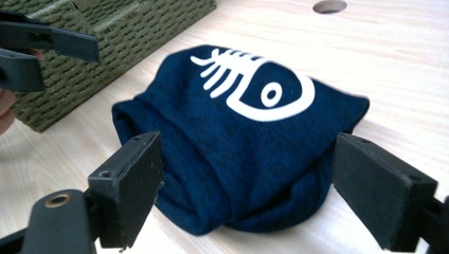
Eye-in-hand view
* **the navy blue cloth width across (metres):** 0.20
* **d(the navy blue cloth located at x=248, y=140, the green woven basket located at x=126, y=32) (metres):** 0.29
